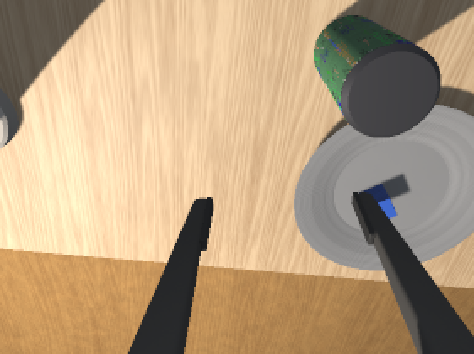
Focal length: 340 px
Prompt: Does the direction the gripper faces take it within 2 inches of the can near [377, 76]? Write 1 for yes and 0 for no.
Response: 0

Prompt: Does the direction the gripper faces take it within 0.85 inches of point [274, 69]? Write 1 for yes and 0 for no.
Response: 1

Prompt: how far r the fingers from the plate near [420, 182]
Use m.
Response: about 0.298 meters

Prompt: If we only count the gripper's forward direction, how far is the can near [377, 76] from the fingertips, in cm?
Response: about 7.8 centimeters

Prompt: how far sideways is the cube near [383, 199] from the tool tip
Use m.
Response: 0.132 meters to the right

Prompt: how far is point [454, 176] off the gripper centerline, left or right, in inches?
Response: 8.7 inches to the right

